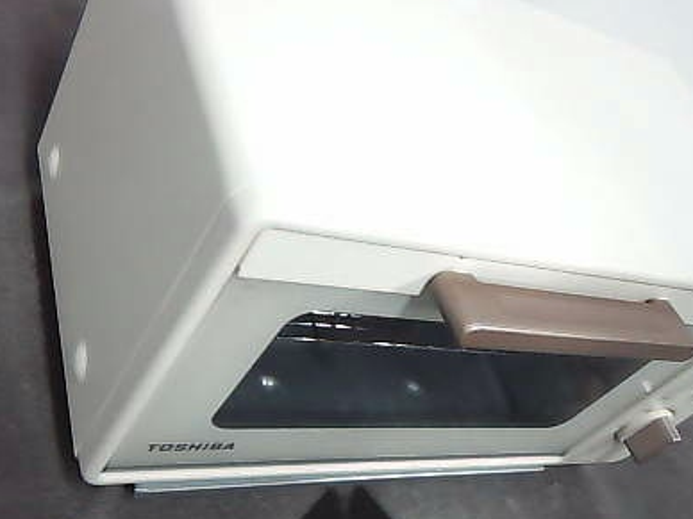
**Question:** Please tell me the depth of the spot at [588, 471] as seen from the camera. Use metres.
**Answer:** 0.560 metres

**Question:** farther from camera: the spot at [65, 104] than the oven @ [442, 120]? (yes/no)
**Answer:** Yes

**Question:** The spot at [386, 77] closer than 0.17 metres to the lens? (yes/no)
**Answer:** No

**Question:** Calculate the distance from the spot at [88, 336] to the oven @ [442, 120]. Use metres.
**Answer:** 0.173 metres

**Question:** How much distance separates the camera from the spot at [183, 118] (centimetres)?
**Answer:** 28.0 centimetres

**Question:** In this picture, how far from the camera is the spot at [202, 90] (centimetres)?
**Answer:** 26.9 centimetres

